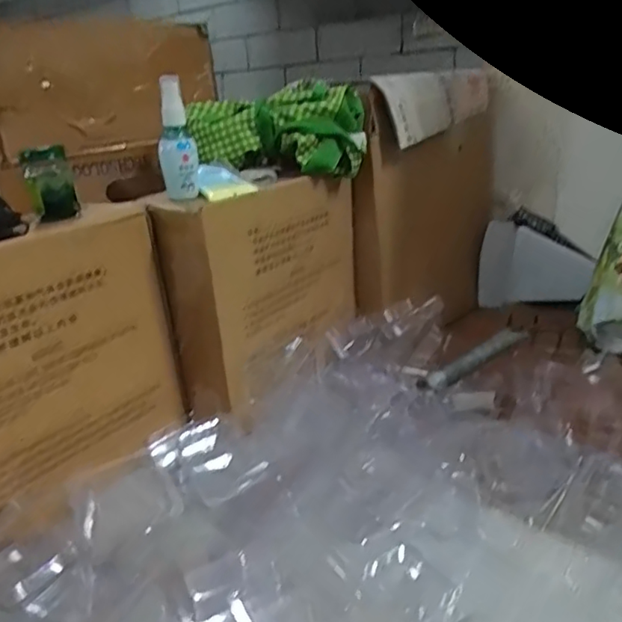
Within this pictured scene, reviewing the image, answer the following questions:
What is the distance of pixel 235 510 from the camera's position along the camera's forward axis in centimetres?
54.5

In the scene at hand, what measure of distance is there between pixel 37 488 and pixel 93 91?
48.2cm

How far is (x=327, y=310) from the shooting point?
807 millimetres

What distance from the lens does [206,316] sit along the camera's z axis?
0.622 metres

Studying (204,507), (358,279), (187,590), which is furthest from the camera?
(358,279)

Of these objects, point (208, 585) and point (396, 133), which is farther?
point (396, 133)

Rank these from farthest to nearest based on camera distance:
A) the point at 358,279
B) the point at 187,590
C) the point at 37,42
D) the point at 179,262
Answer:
the point at 358,279 > the point at 37,42 > the point at 179,262 > the point at 187,590

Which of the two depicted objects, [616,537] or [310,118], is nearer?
[616,537]

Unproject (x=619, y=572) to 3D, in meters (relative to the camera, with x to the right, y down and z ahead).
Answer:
(0.246, 0.208, 0.466)

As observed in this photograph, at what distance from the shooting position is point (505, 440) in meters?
0.590

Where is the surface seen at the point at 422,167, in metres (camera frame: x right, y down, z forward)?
(0.160, -0.206, 0.843)

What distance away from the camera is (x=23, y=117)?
694 mm

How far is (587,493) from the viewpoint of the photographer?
53.5 centimetres

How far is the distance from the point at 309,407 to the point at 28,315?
0.298 metres

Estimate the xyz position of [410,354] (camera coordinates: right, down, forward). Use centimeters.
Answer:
(12.3, 5.4, 72.4)

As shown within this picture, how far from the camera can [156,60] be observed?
2.595 feet

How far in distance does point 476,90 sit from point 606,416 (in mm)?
558

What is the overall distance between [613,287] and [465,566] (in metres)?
0.492

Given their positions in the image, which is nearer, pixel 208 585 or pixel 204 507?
pixel 208 585

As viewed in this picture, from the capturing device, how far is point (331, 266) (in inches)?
31.10

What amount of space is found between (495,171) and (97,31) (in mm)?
656

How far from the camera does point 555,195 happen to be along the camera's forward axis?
96.8 cm

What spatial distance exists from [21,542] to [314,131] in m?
0.525
